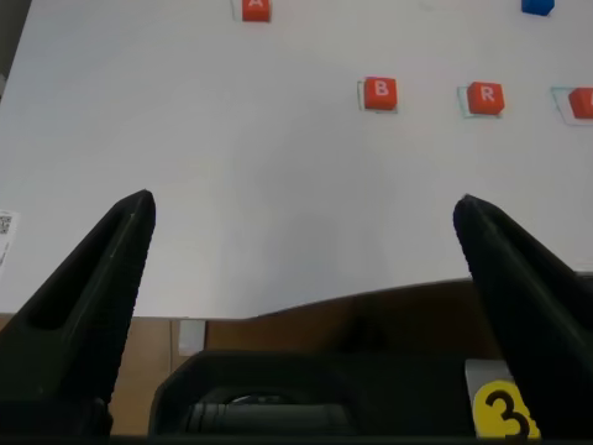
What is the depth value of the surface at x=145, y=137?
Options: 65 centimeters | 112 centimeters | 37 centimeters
37 centimeters
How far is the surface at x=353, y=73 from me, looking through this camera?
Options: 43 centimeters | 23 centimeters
43 centimeters
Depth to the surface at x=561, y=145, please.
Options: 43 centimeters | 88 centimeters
43 centimeters
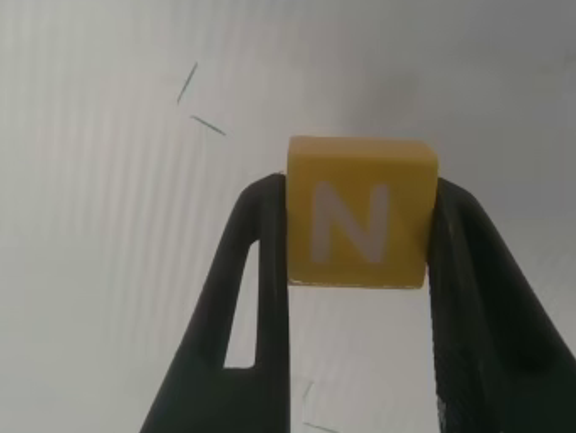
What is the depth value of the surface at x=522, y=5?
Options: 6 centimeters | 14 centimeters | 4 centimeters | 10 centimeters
14 centimeters
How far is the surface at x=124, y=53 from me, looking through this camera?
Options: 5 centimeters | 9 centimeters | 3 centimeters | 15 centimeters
15 centimeters
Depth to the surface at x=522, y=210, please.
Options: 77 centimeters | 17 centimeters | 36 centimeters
17 centimeters
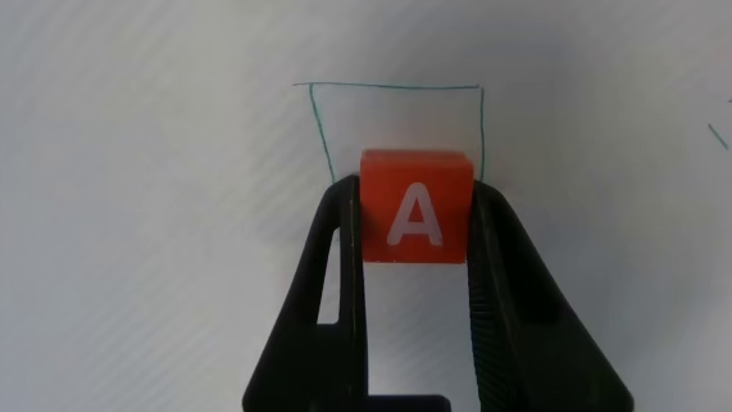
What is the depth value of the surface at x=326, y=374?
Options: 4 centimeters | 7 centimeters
7 centimeters
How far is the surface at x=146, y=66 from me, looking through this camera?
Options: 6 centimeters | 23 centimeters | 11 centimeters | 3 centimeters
11 centimeters
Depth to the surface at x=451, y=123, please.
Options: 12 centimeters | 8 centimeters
12 centimeters
